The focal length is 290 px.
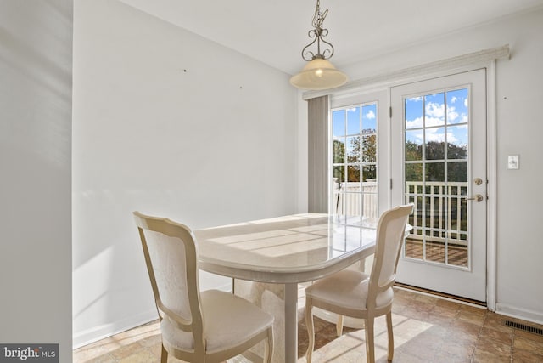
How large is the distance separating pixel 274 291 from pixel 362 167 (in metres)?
2.23

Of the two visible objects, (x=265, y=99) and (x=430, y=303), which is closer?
(x=430, y=303)

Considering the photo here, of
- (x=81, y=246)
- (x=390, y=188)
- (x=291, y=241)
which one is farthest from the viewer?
(x=390, y=188)

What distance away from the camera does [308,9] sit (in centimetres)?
234

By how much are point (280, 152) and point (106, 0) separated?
7.59ft

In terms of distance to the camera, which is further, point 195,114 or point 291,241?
point 195,114

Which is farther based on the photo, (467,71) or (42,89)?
(467,71)

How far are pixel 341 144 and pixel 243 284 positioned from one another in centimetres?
234

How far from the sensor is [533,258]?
2.34 m

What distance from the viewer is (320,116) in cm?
368

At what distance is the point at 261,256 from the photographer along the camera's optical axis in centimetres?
134

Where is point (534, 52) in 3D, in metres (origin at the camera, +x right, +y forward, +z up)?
(2.16, 2.35, 1.06)

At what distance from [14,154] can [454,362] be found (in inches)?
93.5

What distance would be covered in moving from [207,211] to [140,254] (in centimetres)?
73

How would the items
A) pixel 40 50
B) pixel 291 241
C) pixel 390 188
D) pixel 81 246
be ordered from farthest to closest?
1. pixel 390 188
2. pixel 81 246
3. pixel 291 241
4. pixel 40 50

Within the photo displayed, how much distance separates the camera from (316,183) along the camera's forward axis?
3709 mm

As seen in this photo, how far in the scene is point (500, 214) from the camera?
98.3 inches

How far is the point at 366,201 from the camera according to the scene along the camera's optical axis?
10.9 feet

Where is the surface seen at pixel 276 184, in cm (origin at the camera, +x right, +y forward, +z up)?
(6, 367, -4)

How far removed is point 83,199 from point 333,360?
204cm

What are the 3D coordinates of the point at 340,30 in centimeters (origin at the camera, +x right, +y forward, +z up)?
(65, 267, 141)

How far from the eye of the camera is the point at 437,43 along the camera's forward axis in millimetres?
2818

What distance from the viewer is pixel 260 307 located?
5.35 feet
